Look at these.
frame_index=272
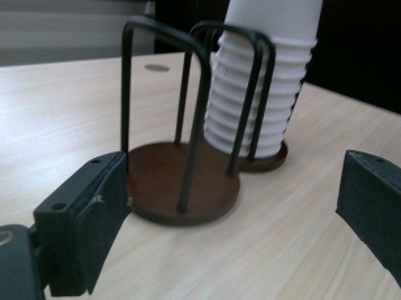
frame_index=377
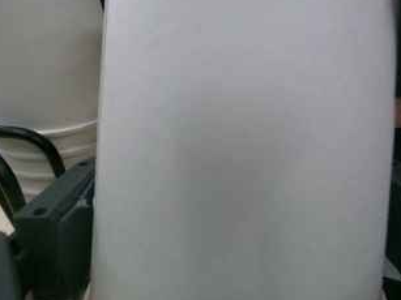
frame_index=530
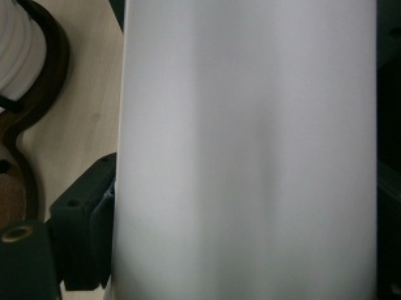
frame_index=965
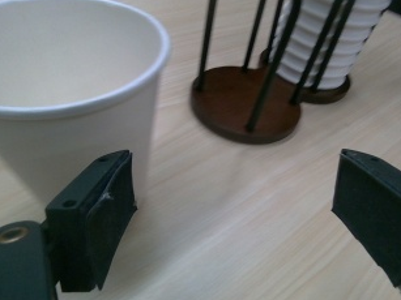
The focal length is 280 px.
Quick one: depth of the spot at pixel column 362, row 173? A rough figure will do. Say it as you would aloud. Eighty-one millimetres
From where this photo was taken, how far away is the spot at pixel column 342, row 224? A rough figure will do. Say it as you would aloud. One hundred ninety-nine millimetres
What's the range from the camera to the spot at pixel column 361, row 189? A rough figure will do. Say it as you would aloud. Eighty-one millimetres
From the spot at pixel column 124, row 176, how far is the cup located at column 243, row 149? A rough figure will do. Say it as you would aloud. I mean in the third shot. Twenty-nine millimetres
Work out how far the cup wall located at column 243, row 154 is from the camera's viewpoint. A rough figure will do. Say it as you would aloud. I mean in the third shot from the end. Fifty-four millimetres
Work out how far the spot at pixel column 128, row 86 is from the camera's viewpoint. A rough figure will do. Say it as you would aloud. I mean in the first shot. One hundred ninety-six millimetres
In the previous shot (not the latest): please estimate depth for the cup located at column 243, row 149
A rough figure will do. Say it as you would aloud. Fifty-six millimetres
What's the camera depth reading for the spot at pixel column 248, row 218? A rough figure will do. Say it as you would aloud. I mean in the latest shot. One hundred ninety-four millimetres
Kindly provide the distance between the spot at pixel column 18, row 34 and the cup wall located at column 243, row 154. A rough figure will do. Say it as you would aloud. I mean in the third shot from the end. One hundred thirty-eight millimetres
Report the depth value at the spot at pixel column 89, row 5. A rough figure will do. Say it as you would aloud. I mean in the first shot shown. One thousand four hundred sixty-eight millimetres
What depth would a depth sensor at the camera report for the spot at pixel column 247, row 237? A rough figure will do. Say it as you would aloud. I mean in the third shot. Fifty-seven millimetres
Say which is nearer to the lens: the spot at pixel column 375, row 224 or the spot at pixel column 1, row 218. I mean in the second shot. The spot at pixel column 375, row 224
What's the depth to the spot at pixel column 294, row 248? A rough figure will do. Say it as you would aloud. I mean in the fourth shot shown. One hundred eighty-three millimetres
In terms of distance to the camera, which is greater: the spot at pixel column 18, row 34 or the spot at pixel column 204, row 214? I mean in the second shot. The spot at pixel column 18, row 34
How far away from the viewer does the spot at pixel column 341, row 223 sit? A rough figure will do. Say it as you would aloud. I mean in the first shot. Two hundred thirty-six millimetres
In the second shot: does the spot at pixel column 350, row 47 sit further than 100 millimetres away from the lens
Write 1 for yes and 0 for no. 0
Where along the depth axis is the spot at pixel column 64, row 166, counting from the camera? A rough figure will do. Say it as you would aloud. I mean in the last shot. One hundred fifteen millimetres
